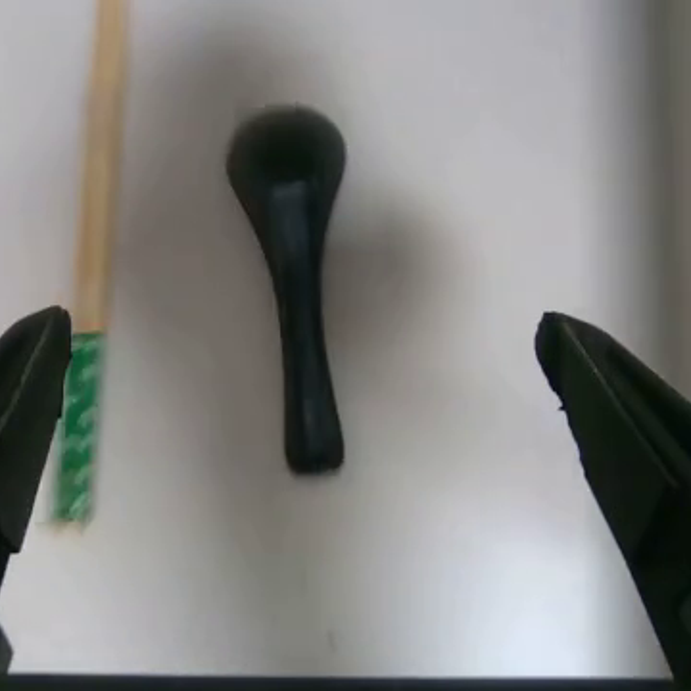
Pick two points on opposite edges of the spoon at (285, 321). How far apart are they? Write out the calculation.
Actual size ≈ 13.4 cm
Opposite edges: (285, 106), (285, 450)
Size in pixels = 450 - 106 = 344 px
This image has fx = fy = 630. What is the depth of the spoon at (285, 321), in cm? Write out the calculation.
Depth = focal length × actual size / size in pixels = 630 × 13.4 / 344 = 24.5 cm
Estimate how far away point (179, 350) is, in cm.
26.0
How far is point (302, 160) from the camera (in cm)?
23.6
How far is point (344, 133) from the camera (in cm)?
26.2
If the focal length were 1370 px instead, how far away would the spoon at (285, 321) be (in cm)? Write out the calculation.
Depth = focal length × actual size / size in pixels = 1370 × 13.4 / 344 = 53.4 cm
